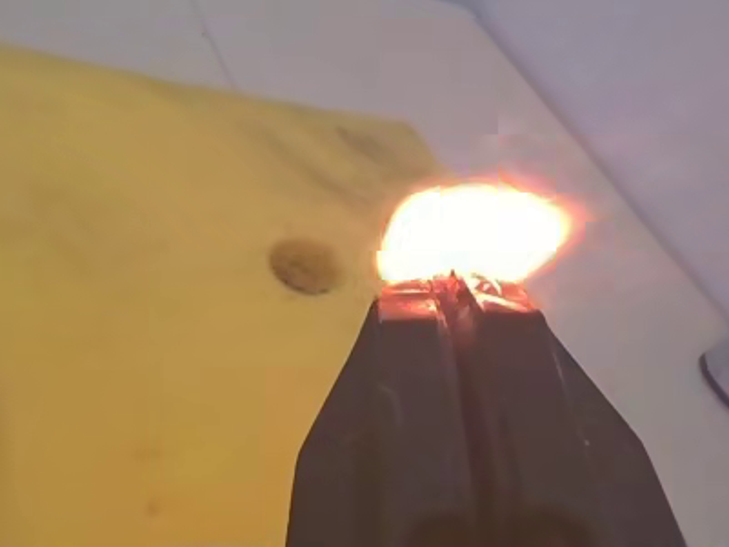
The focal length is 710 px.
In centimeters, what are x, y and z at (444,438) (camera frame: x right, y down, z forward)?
(0.7, 1.5, 6.4)

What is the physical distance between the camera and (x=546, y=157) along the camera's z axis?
0.638 meters

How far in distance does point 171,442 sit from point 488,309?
213 millimetres

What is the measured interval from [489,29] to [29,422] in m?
0.705

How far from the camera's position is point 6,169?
0.315 metres

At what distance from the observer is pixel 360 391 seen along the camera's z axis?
7.2 centimetres

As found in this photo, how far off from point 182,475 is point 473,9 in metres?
0.716

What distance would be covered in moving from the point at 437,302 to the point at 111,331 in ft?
0.752

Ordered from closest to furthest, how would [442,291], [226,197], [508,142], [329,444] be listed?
[329,444] → [442,291] → [226,197] → [508,142]

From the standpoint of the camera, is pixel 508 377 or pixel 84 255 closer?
pixel 508 377

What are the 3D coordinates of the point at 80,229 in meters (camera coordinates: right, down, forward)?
(-0.125, -0.019, 0.313)

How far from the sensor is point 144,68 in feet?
1.436

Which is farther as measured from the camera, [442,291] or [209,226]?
[209,226]

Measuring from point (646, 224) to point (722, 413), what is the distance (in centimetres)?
21.5

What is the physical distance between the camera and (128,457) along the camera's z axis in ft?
0.838

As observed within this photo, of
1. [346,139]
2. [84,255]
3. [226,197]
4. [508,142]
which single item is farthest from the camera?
[508,142]

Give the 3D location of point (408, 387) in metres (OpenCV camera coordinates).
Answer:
(0.004, 0.011, 0.069)

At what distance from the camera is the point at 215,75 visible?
1.541 ft

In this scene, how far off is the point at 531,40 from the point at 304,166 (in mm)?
447

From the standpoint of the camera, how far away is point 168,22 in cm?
48.8

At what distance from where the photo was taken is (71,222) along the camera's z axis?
0.313 meters

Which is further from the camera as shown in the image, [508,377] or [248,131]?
[248,131]

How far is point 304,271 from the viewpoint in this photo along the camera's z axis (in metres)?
0.362
